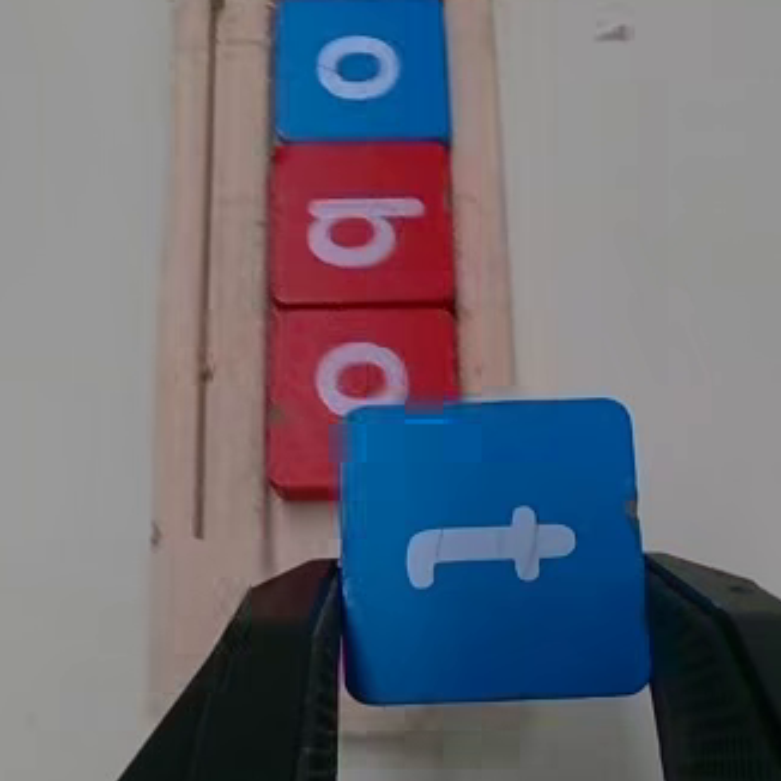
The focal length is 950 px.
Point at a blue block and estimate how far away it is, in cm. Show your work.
Position in the image: (492, 549)
Edges: (486, 402), (499, 699)
Apparent size = √((499 − 486)² + (699 − 402)²) = 297 px
Actual size ≈ 3.0 cm
Depth = focal length × actual size ÷ apparent size = 950 × 3.0 ÷ 297 = 9.6 cm
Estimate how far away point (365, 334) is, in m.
0.16
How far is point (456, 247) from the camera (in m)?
0.17
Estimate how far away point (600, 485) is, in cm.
9.6
